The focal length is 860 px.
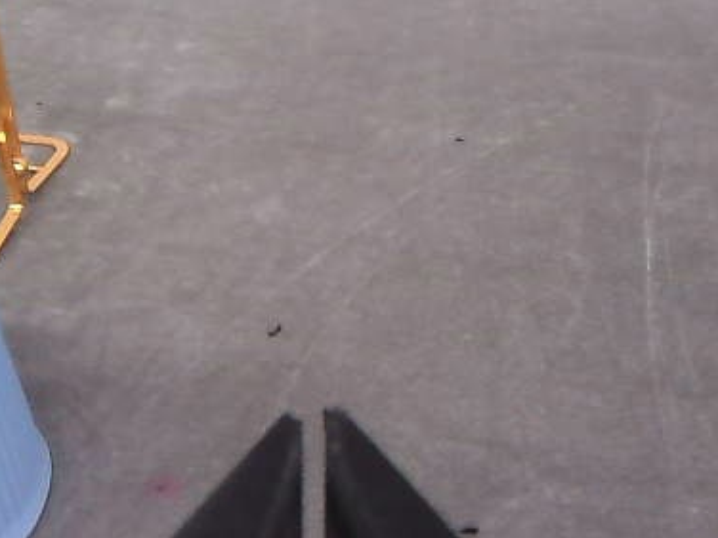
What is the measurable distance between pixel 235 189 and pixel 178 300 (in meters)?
0.083

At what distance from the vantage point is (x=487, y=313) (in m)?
0.332

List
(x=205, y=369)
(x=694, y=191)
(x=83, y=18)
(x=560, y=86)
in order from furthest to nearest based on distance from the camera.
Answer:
(x=83, y=18), (x=560, y=86), (x=694, y=191), (x=205, y=369)

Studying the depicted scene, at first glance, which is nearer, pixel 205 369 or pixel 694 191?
pixel 205 369

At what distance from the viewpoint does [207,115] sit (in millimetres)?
453

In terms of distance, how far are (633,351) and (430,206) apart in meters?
0.114

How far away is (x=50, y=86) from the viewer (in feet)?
1.534

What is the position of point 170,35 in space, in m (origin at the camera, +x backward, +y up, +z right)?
(-0.540, 0.149, -0.120)

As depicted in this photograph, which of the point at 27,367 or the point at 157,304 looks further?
the point at 157,304

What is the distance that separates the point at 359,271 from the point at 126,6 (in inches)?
12.97

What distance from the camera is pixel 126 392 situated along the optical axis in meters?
0.285

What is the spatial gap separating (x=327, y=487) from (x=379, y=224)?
27.0 centimetres

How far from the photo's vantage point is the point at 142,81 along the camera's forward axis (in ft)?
1.580

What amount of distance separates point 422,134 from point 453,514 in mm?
240

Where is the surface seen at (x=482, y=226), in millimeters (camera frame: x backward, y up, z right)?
(-381, 19, 54)

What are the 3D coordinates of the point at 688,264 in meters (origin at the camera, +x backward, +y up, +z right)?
(-0.367, 0.002, 0.136)

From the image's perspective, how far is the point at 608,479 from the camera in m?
0.270

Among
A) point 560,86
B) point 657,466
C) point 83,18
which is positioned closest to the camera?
point 657,466

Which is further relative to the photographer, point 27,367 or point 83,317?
point 83,317

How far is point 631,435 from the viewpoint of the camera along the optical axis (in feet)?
0.936

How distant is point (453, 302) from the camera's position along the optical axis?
336 mm

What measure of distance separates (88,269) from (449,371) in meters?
0.146

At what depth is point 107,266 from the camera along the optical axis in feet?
1.114
